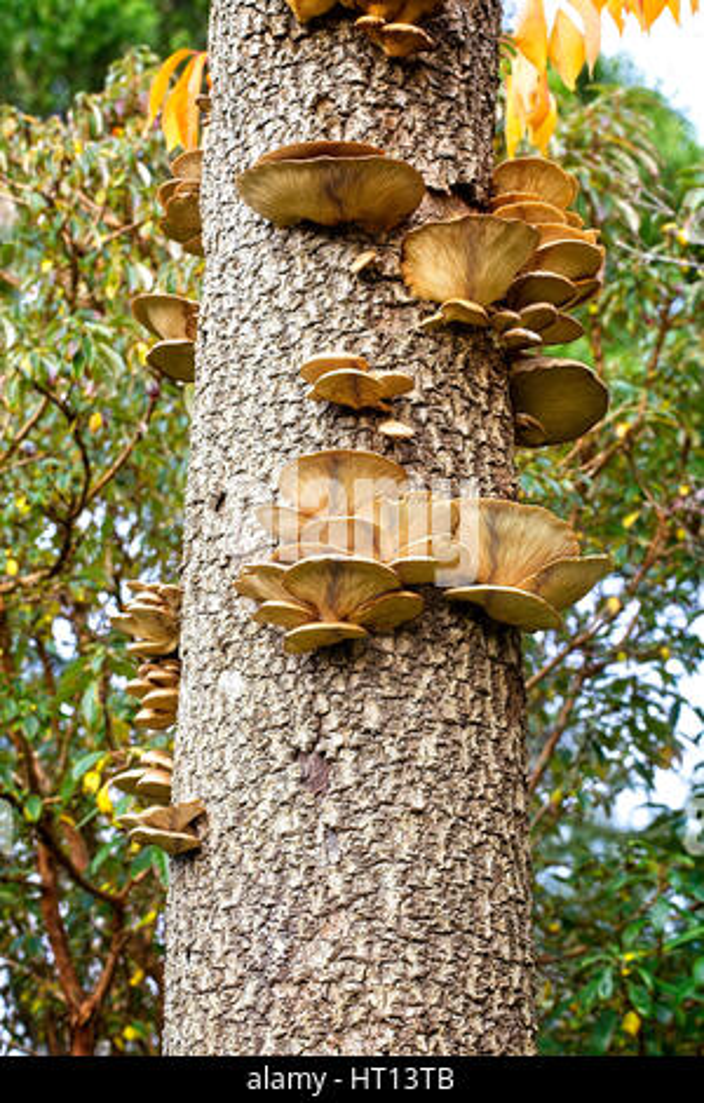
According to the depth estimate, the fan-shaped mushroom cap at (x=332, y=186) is 4.3 feet from the camera.
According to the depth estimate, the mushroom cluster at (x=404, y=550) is 4.1 feet from the camera.
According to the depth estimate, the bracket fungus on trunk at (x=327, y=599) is 4.1 feet from the camera.
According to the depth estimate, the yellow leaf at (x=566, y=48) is 5.4 feet from the camera.
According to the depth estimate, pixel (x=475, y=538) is 4.1 feet from the camera.
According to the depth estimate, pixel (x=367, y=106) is 4.5 feet from the camera.
